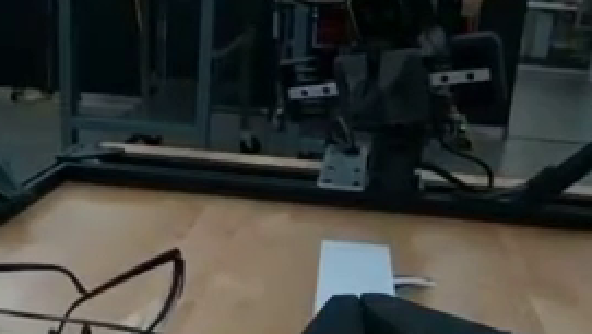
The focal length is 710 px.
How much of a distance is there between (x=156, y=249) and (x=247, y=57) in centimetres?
269.4

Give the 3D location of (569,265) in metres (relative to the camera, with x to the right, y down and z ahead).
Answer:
(0.251, 0.091, 0.642)

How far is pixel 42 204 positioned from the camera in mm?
711

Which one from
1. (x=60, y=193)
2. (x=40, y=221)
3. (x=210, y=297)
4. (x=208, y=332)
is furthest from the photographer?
(x=60, y=193)

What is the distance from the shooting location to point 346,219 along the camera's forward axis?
723 mm

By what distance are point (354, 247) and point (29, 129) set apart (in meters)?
4.011

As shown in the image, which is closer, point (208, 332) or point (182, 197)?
point (208, 332)

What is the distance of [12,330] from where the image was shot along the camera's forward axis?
0.470 meters

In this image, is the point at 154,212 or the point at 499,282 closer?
the point at 499,282

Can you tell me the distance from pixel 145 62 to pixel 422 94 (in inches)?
128.00

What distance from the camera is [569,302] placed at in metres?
0.568

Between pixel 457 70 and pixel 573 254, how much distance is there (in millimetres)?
229

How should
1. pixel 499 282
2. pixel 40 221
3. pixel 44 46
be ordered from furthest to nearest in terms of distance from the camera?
pixel 44 46 → pixel 40 221 → pixel 499 282

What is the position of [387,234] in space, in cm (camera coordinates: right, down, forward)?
(9.0, 6.7, 68.8)

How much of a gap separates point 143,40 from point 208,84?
0.711 meters

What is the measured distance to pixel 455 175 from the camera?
83.0 centimetres

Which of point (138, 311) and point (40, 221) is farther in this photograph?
point (40, 221)

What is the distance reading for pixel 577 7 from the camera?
506.3 cm

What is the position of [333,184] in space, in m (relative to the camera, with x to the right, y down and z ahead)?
(0.041, 0.020, 0.776)

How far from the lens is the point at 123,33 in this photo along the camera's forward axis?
3.870 m

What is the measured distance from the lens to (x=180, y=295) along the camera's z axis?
0.537 metres

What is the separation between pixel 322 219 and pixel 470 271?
0.167 meters

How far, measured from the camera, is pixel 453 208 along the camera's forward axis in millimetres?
752
